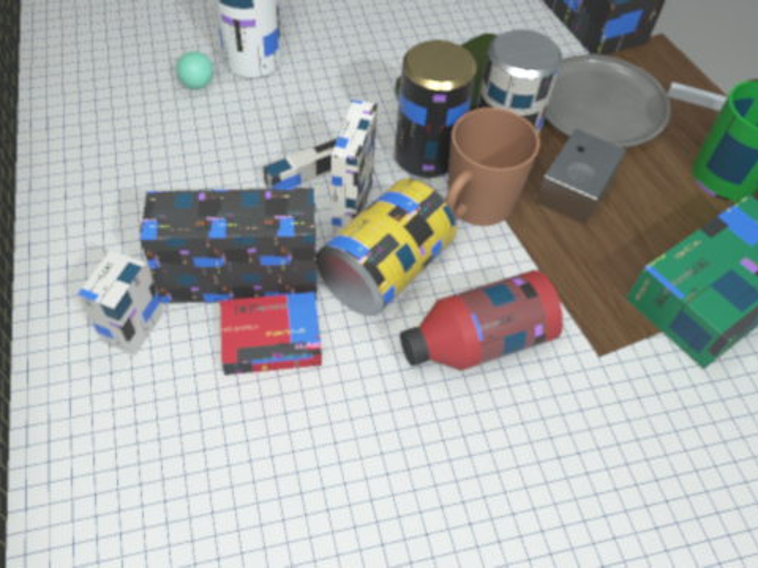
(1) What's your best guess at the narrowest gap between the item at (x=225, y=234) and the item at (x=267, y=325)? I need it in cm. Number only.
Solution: 0.5
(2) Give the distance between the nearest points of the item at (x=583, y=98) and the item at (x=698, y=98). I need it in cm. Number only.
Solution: 1.0
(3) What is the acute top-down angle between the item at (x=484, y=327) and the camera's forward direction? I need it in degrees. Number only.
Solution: 64
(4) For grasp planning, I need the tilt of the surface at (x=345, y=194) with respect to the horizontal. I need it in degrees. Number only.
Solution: 90
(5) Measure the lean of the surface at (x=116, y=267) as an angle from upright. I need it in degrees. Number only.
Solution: 90
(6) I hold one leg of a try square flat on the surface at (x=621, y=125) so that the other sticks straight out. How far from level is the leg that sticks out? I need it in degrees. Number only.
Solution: 90
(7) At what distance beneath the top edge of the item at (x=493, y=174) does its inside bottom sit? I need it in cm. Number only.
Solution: 7.6
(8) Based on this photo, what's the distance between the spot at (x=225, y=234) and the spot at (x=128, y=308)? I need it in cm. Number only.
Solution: 9.6
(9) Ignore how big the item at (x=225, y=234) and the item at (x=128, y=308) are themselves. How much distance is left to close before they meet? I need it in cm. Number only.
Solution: 0.7
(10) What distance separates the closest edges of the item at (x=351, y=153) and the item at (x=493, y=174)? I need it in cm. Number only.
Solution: 6.8
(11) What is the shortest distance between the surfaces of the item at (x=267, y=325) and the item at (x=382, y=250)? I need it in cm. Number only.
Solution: 1.5
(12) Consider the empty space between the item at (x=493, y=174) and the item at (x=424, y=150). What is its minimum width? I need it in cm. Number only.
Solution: 0.5
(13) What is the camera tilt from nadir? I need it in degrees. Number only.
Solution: 34
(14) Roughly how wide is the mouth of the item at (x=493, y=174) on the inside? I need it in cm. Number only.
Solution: 7.3
